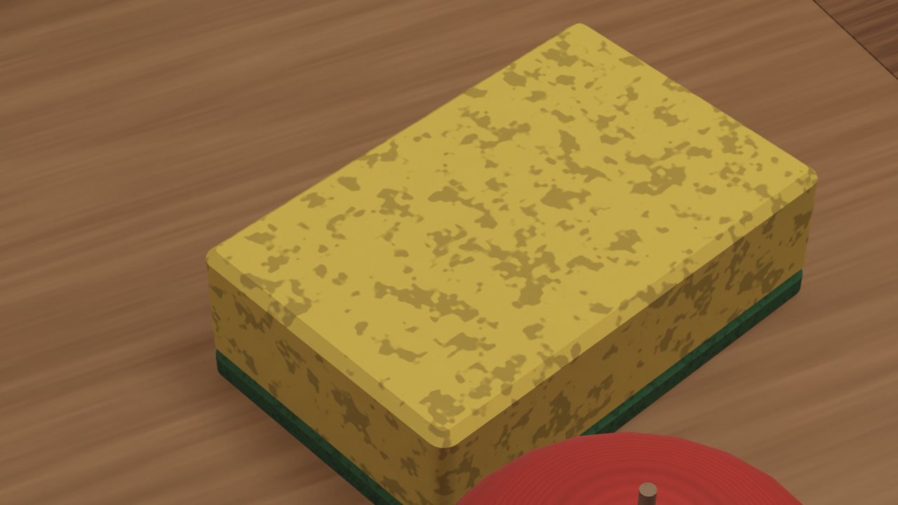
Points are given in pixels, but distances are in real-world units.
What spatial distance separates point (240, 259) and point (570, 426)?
0.07 m

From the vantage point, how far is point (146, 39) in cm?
50.6

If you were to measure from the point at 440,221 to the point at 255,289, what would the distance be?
1.47 inches

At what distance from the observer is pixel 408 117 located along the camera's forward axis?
0.49m

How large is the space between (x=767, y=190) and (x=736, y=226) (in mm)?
12

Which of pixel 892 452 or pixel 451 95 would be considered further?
pixel 451 95

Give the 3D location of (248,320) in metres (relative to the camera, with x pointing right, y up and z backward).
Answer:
(-0.036, -0.012, -0.410)

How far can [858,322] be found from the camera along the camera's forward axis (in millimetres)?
444

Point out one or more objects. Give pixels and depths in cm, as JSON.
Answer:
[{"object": "sponge", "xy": [509, 271], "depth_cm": 40.8}]

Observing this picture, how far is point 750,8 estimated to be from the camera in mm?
514

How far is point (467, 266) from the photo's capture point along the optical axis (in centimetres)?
40.9

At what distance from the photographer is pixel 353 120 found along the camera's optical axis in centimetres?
48.7

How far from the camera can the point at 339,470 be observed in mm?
414

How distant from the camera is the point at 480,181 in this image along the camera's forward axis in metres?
0.42

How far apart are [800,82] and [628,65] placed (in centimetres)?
6.3

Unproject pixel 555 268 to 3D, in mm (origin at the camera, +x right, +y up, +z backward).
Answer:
(19, -3, -408)

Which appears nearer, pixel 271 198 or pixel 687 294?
pixel 687 294

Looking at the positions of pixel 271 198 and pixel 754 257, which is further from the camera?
pixel 271 198
